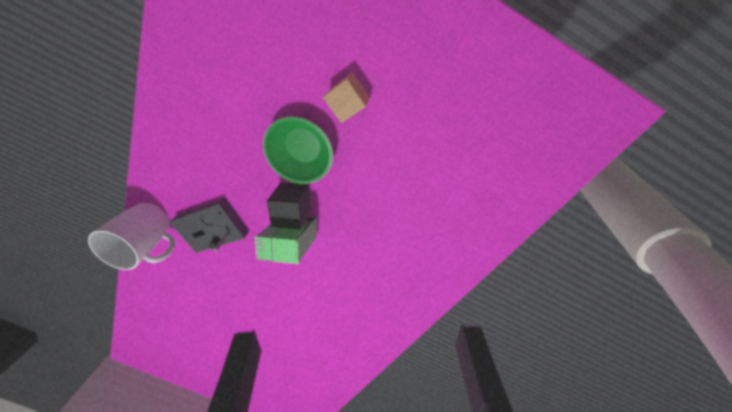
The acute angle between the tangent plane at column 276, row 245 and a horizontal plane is 15°.
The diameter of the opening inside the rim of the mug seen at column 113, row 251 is 8 cm.
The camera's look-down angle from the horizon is 56°.
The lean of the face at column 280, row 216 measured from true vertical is 90°.
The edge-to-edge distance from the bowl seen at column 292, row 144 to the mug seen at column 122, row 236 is 26 cm.
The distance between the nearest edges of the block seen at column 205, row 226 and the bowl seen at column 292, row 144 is 13 cm.
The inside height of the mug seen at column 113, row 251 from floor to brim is 9 cm.
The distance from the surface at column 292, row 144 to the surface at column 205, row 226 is 23 cm.
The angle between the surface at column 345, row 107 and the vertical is 90°.
